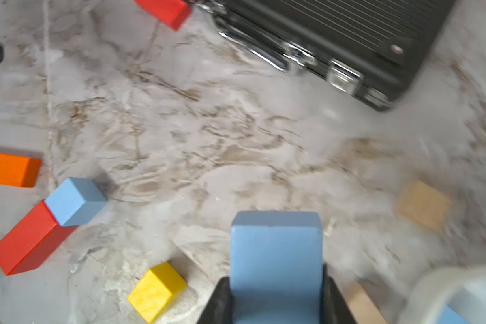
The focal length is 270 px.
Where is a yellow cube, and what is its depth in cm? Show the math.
Location: (161, 282)
Endpoints: (142, 277), (168, 303)
Apparent size = √((168 − 142)² + (303 − 277)²) = 37 px
Actual size ≈ 3.0 cm
Distance from the camera = focal length × actual size ÷ apparent size = 270 × 3.0 ÷ 37 = 21.9 cm
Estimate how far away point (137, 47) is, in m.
0.314
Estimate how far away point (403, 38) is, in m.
0.216
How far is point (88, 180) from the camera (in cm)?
27.4
